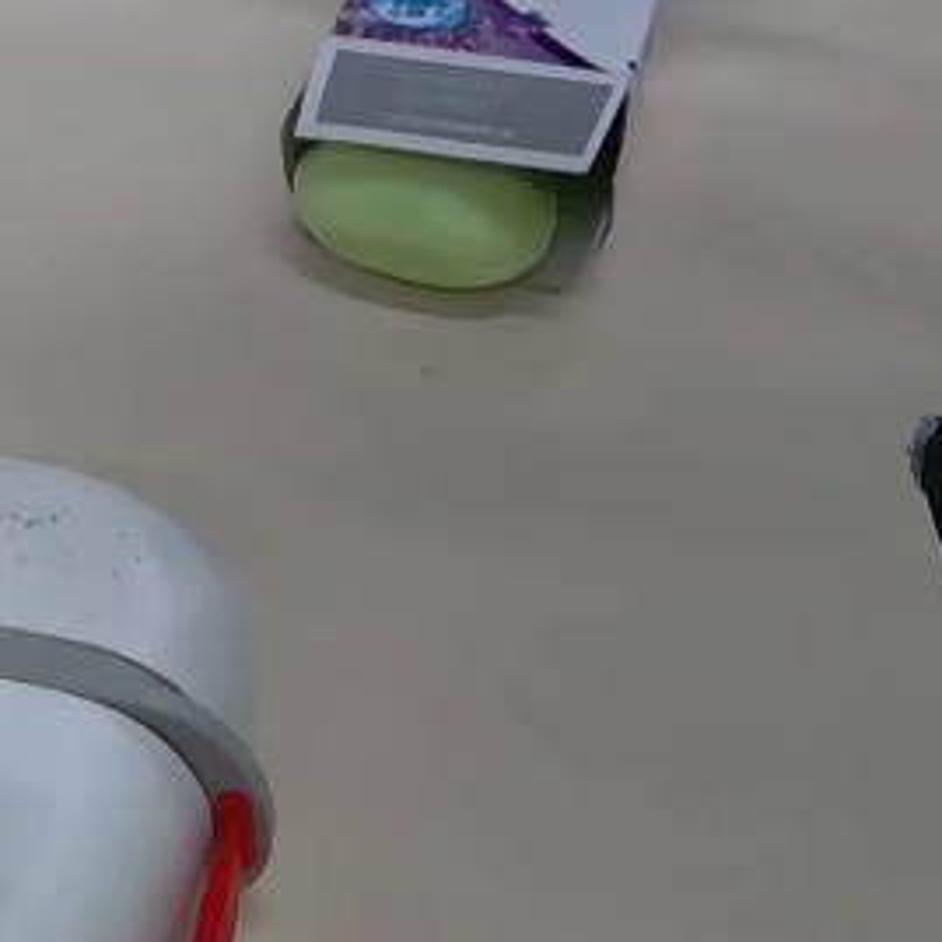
Q1. Cutting away the image from the top down, is the red latch gone before the pale green soap bar?
A1. No

Q2. Which of the pale green soap bar or the red latch would a ball rolled straight from the camera at constant speed hit first, if aimed at each in turn?
A2. The red latch

Q3. Zoomed in at the bottom of this image and scrolling up, which of the pale green soap bar or the red latch comes into view first?
A3. The red latch

Q4. If a visual-servo error is the pale green soap bar's pixel position minus the red latch's, does the x part of that error point right or left?
A4. Right

Q5. Suppose the red latch was accidentally set down in the pale green soap bar's spot. To return it, should it go right or left in this view?
A5. Left

